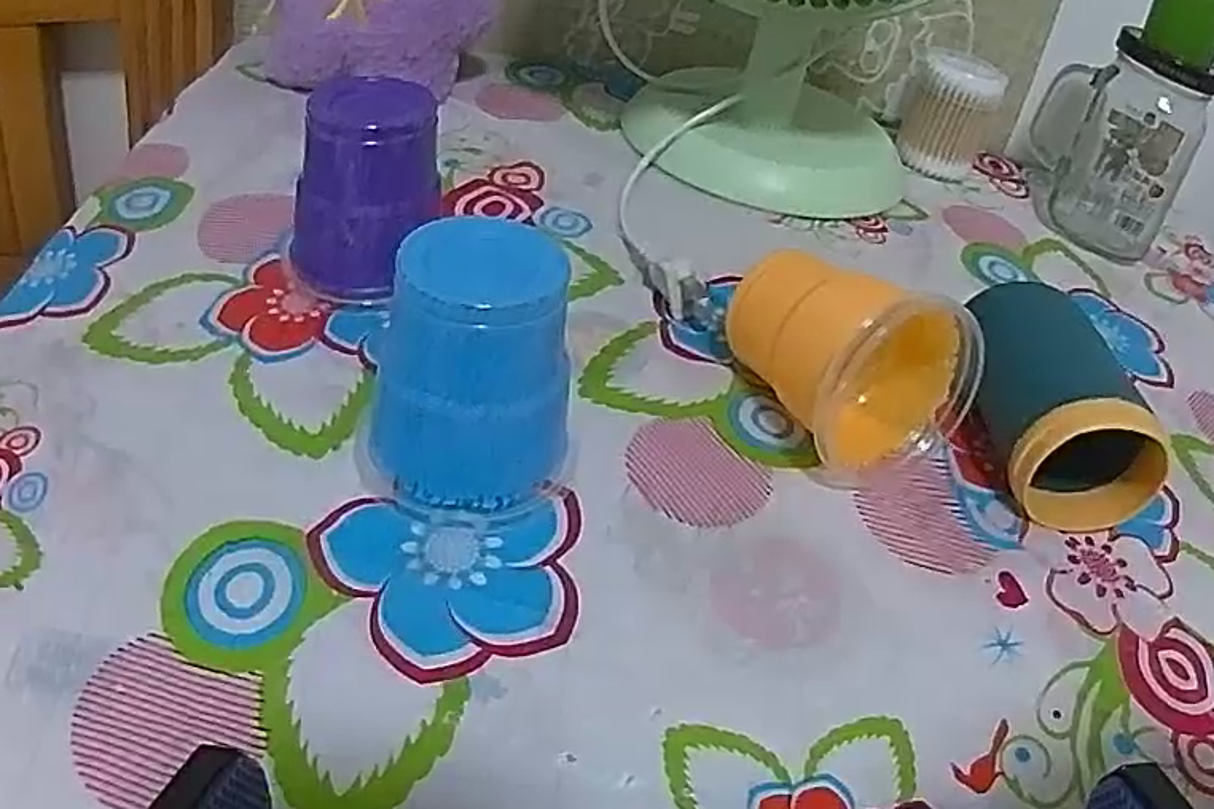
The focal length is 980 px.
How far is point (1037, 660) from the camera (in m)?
0.32
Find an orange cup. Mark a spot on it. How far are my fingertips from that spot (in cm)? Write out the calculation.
Where the fingertips would meet: pixel (665, 729), depth ≈ 13.1 cm
Orange cup: pixel (838, 362), depth ≈ 32.7 cm
Ahead = object depth − fingertip depth = 32.7 − 13.1 = 19.6 cm
Right of the fingertips ≈ 5.8 cm
Down from the fingertips ≈ -7.3 cm
Total distance = √(ahead² + right² + down²) = √(19.6² + 5.8² + (-7.3)²) = 21.7 cm
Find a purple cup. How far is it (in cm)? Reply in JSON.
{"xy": [362, 182], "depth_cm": 35.1}
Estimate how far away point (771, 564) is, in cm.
32.6
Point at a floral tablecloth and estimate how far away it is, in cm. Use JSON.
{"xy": [593, 636], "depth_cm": 29.1}
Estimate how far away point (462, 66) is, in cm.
59.3
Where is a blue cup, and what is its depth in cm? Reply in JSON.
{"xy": [470, 370], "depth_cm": 28.0}
